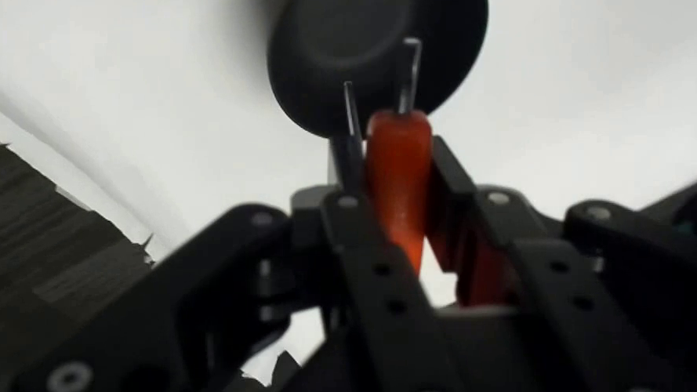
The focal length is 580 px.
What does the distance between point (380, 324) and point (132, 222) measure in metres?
0.44

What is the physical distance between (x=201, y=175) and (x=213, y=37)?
0.12m

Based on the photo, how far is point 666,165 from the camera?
0.72 meters

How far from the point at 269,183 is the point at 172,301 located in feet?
1.39

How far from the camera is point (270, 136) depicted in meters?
0.48

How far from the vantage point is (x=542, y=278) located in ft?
0.32

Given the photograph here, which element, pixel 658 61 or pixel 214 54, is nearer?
pixel 214 54

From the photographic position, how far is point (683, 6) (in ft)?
1.87

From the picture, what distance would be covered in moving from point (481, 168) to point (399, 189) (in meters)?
0.47

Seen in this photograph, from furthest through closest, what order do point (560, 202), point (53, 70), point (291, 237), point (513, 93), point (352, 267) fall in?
1. point (560, 202)
2. point (513, 93)
3. point (53, 70)
4. point (291, 237)
5. point (352, 267)

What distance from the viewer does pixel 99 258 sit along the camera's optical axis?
4.932 feet

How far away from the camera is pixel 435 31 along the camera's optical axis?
0.43m

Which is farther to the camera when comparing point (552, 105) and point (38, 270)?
point (38, 270)

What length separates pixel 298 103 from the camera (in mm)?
415

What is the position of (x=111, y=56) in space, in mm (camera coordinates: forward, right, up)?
(384, -165, 98)

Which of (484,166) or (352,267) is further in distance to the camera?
(484,166)

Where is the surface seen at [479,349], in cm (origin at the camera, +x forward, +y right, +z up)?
(9.0, 1.9, -2.3)

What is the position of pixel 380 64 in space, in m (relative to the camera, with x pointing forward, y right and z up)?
(0.455, 0.025, 0.104)

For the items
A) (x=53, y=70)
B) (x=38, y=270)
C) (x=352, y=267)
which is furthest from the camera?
(x=38, y=270)

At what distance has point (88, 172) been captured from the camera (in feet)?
1.41

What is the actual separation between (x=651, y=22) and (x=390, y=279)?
22.63 inches

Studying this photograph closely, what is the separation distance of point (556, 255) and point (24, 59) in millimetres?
373

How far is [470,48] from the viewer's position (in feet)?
1.39
